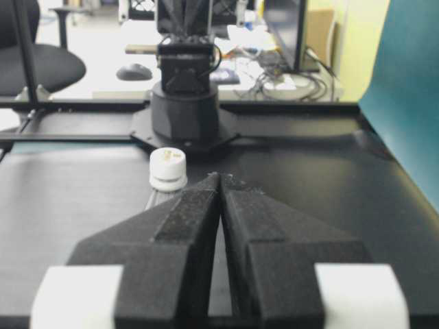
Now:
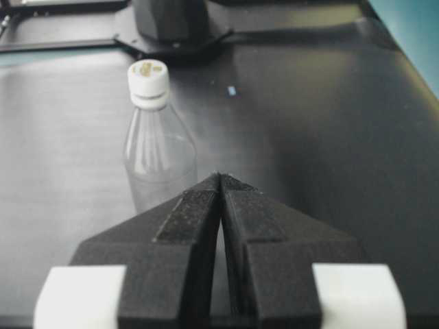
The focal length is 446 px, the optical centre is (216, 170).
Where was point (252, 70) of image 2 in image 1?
[257, 169]
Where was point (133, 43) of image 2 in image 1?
[148, 140]
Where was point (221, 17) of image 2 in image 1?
[230, 122]
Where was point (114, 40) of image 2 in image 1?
[131, 136]
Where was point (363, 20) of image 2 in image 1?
[360, 132]
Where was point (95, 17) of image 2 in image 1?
[114, 116]
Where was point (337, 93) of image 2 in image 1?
[336, 195]
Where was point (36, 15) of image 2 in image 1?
[59, 111]
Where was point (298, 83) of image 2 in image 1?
[299, 183]
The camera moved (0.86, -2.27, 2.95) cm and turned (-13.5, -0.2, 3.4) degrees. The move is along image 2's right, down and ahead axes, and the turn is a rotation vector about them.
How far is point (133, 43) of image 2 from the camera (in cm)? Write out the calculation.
Match in image 1: (148, 140)
Lens distortion: small
Corrected for the turn = (148, 140) rotated by (13.5, 0.2, -3.4) degrees = (142, 35)
Parallax in x = 142 − 133 = 9 px, too small to triangulate
Depth by eye ≈ 74.4 cm
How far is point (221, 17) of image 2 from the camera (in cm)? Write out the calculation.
Match in image 1: (230, 122)
Lens distortion: small
Corrected for the turn = (230, 122) rotated by (13.5, 0.2, -3.4) degrees = (226, 10)
Parallax in y = 10 − 17 = -7 px, too small to triangulate
Depth by eye ≈ 80.0 cm
